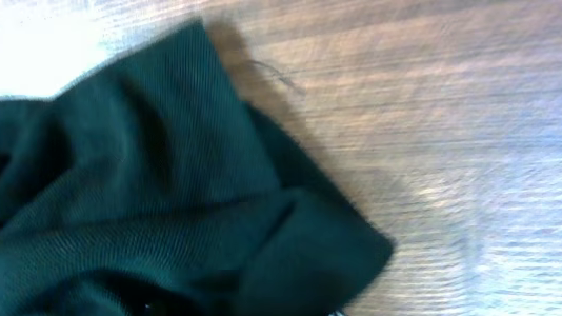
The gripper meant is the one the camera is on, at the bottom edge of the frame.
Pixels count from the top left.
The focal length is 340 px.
Operator: Operator question: how far should I jog the arm left/right and up/down to center on the dark fabric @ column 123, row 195?
Robot: Left: 32 millimetres, then up: 28 millimetres
Operator: How far forward is the dark fabric, measured from the fingertips along where the gripper points?
Robot: Approximately 17 millimetres
